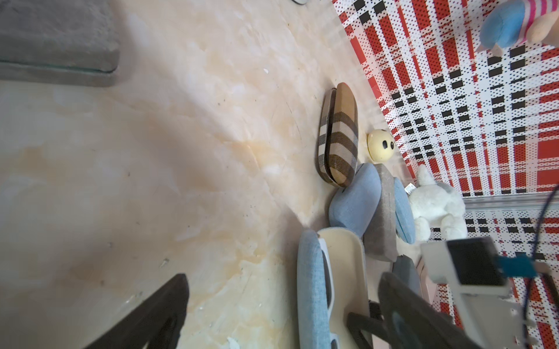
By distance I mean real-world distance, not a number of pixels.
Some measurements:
Input: Measure the spot at pixel 373,328 to the spot at pixel 170,211, straight line.
Output: ~21.1 centimeters
Input: Measure the spot at pixel 193,140 to the spot at pixel 460,185, straight line.
Output: ~92.9 centimeters
Input: Measure the spot at pixel 173,144 to the spot at pixel 153,206, straight line.
Output: ~4.2 centimeters
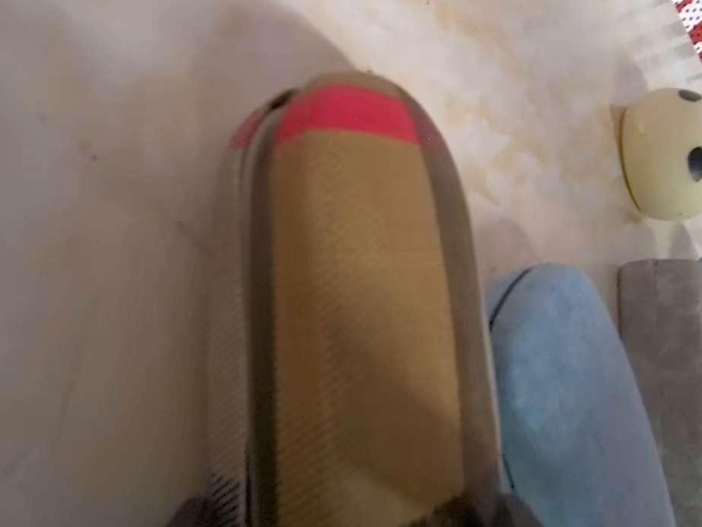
Input: Measure the spot at pixel 464,328 to the blue denim oval case at 575,416, straight line.
Output: ~7.3 centimeters
Input: Measure the spot at pixel 207,138 to the spot at pixel 655,469, straight line.
Output: ~16.7 centimeters
Input: Measure the spot at pixel 0,315 to the spot at pixel 177,14, straight line.
Output: ~6.5 centimeters
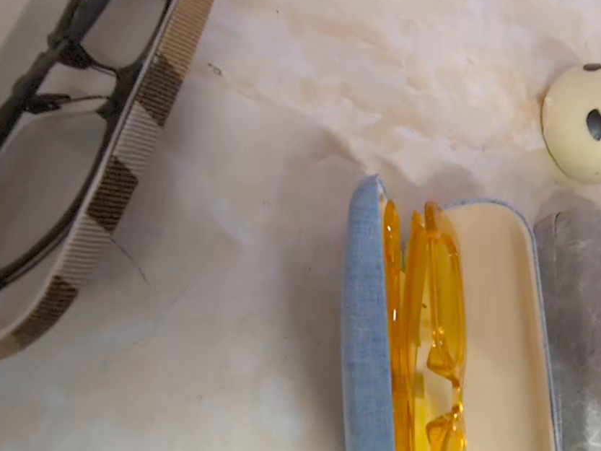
Input: Measure the cream round toy at 589,123 to the spot at pixel 584,265, straight line.
Output: ~8.3 centimeters
Input: Measure the spot at pixel 452,31 to the spot at pixel 597,309, straight line.
Output: ~16.4 centimeters
Input: Measure the spot at pixel 186,81 to the spot at pixel 6,314, straight line.
Output: ~10.7 centimeters
